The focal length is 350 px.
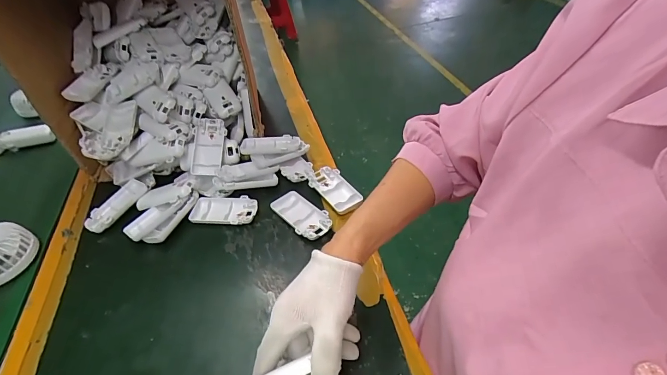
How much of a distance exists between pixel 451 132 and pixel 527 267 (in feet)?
0.561

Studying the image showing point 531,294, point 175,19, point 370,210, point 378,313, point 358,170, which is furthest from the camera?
point 358,170

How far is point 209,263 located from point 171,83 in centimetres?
31.7

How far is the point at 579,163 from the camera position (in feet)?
0.753

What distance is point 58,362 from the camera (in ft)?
1.239

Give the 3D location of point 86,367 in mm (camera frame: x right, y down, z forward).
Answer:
(-259, 190, 373)

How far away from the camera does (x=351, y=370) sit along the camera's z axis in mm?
356

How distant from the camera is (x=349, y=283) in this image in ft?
1.036

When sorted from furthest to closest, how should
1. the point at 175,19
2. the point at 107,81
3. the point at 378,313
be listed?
the point at 175,19 > the point at 107,81 > the point at 378,313

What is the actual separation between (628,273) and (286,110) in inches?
24.95

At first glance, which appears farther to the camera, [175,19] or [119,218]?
[175,19]

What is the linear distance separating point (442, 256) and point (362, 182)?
510mm

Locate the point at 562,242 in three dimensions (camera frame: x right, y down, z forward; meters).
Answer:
(0.149, 0.035, 0.230)

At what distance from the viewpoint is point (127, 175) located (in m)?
0.564

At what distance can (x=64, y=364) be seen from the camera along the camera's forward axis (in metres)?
0.376

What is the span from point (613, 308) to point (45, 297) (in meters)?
0.563

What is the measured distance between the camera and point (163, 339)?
0.393 m

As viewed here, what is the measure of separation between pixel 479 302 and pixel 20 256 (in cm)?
56.4

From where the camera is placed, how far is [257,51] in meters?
0.954

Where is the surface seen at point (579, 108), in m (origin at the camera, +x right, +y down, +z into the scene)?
(0.162, -0.052, 0.233)

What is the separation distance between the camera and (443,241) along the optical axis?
1.262m

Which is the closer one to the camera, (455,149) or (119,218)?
(455,149)

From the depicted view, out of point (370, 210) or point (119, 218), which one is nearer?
point (370, 210)
